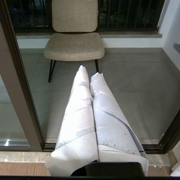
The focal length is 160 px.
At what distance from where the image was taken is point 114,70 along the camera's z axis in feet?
6.549

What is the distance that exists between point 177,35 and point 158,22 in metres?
0.294

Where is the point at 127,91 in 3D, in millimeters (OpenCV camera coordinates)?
(390, 17, 1749)

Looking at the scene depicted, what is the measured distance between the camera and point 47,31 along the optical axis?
7.060ft

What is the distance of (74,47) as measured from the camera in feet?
5.442

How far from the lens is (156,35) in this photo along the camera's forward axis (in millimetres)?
2138

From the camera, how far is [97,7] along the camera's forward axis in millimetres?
1816

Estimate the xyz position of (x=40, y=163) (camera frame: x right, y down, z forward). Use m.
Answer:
(-0.347, 0.521, 1.112)

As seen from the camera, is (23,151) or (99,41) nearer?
(23,151)

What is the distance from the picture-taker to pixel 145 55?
2.207 metres

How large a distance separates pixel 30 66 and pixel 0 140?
1.131 m

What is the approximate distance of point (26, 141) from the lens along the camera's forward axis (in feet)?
3.597

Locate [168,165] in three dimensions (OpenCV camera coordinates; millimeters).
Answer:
(521, 503, 1108)

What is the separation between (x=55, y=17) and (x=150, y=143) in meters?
1.600

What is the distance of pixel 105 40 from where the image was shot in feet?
7.249

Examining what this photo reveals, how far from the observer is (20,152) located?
114.0cm

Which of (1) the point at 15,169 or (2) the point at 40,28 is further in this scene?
(2) the point at 40,28

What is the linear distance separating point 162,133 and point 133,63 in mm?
965

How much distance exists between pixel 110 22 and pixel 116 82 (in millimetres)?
849

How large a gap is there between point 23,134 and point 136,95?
1.154 meters

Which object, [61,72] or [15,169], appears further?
[61,72]
